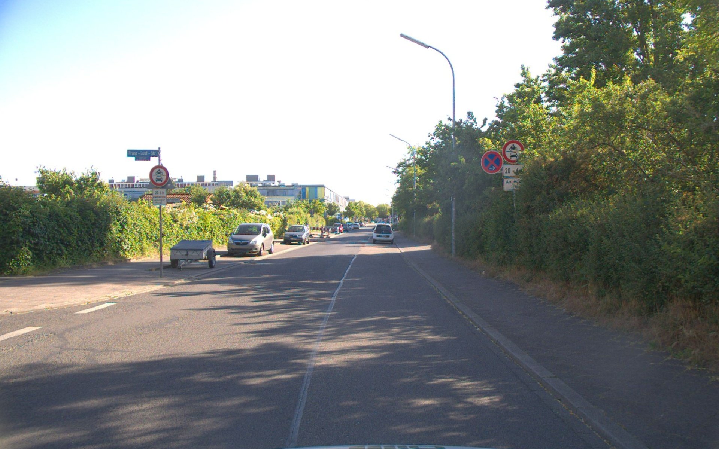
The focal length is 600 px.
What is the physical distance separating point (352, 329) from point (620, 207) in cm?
452

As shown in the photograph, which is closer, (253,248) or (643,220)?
(643,220)

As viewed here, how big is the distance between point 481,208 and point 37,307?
1485 cm

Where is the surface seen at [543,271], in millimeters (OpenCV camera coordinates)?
(3909, 1051, 13281)

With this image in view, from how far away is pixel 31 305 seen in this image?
36.9 ft

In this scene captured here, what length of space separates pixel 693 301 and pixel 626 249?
134cm

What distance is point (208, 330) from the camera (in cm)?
855

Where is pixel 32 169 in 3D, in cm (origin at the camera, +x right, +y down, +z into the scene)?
(-1942, -285, 3522)

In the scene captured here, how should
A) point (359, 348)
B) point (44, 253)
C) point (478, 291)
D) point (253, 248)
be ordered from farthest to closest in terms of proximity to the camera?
point (253, 248), point (44, 253), point (478, 291), point (359, 348)

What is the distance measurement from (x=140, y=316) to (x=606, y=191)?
813 cm

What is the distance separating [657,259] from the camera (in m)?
7.83

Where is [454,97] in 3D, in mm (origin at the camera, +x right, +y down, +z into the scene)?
(3749, -4975, 25551)

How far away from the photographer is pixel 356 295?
12601mm

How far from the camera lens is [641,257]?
27.5ft

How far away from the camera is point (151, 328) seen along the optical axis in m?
8.83

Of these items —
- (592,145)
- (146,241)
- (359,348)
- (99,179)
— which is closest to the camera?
(359,348)

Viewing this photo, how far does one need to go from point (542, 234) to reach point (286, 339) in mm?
6928

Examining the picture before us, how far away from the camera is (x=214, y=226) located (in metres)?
35.3

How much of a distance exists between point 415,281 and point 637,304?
7.54 metres

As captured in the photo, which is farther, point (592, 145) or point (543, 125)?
point (543, 125)

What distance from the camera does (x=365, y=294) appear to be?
41.6 ft

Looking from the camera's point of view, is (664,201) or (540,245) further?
(540,245)

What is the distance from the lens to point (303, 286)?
14.3m
